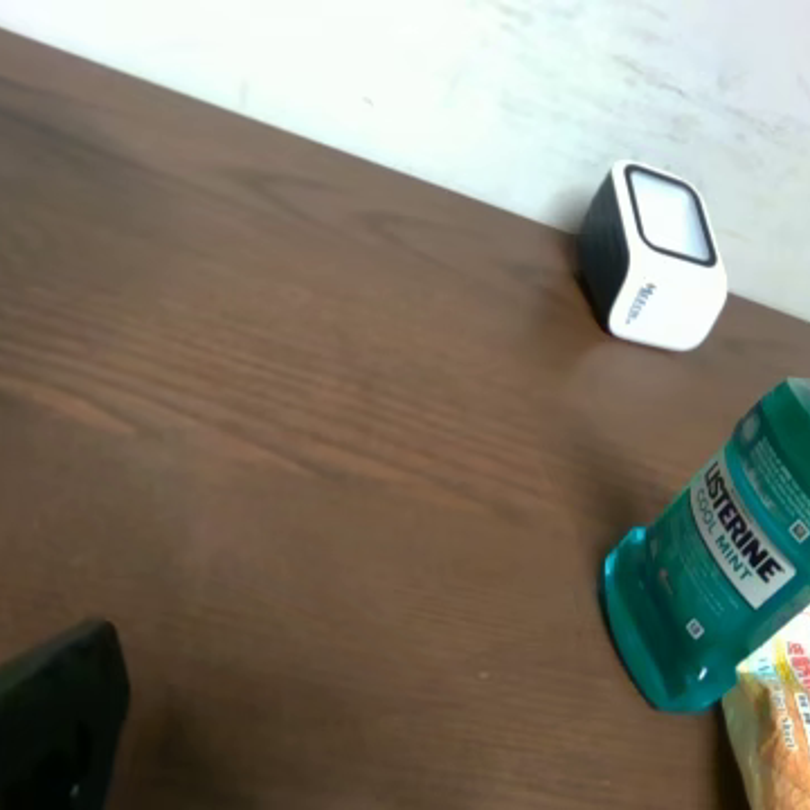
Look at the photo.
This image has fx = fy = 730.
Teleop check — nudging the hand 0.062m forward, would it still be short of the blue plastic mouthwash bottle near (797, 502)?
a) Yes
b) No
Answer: a
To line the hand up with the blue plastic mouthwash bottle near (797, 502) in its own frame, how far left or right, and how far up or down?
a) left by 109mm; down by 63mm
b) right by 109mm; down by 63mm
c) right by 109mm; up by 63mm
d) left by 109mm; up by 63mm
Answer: b
